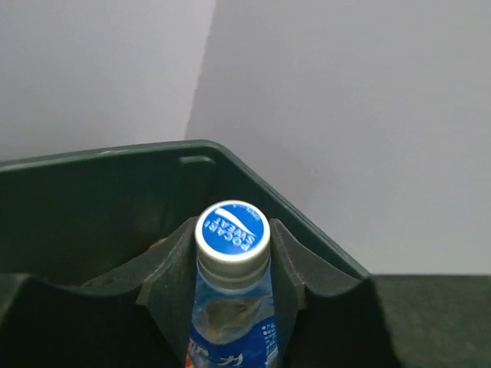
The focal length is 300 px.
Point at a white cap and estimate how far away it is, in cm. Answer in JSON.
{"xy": [232, 231], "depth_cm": 11.7}
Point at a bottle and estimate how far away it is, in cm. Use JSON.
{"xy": [234, 322], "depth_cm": 13.0}
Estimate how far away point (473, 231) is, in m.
0.343
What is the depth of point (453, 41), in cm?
28.4
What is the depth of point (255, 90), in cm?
39.1
